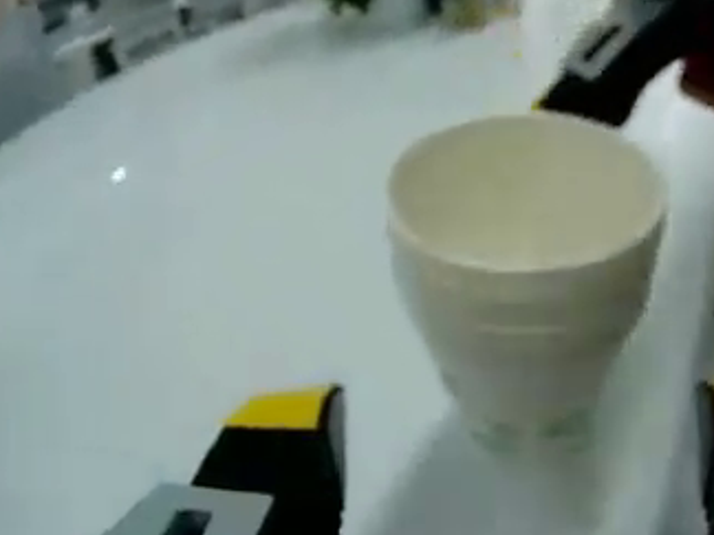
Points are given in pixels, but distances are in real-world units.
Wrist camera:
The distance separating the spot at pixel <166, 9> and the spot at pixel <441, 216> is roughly 311.7 centimeters.
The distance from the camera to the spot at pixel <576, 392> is 11.8 centimeters.
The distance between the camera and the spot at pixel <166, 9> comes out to 249.9 centimeters.
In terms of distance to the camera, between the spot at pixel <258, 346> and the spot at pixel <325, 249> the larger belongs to the spot at pixel <325, 249>.
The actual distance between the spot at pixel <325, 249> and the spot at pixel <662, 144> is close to 27.6 centimeters.
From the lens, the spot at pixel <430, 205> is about 11.8 centimeters away.
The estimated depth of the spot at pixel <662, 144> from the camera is 30.9 centimeters.
